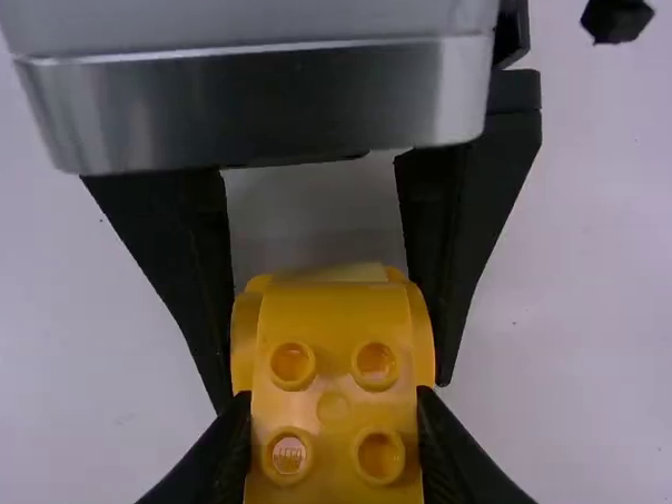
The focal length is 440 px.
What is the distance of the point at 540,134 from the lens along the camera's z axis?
90 mm

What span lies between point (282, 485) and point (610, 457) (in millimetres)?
112

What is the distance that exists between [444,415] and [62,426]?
118 millimetres

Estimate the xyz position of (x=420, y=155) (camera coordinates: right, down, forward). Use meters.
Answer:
(0.022, -0.025, 0.112)

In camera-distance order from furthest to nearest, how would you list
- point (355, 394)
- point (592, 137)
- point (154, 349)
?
point (592, 137)
point (154, 349)
point (355, 394)

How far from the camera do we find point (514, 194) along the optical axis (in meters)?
0.098

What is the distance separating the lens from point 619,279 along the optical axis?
0.157 m

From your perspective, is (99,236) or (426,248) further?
(99,236)

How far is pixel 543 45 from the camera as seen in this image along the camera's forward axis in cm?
20.4

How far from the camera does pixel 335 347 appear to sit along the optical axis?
87 millimetres

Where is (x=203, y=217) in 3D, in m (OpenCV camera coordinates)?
(-0.031, -0.008, 0.103)

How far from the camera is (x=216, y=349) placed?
0.361 ft

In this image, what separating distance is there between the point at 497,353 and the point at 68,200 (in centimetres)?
16.4

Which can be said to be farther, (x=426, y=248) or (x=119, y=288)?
(x=119, y=288)

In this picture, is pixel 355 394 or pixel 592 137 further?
pixel 592 137

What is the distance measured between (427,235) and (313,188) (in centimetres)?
6.5

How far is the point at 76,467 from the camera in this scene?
0.127 m

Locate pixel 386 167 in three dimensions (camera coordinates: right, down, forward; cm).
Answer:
(2.0, -3.3, 17.3)

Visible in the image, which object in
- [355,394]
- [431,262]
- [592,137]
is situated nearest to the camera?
[355,394]

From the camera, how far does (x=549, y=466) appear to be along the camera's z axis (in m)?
0.131

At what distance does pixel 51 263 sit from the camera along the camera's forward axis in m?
0.152

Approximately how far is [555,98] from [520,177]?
0.402 feet

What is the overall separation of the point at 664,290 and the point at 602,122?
0.250 ft
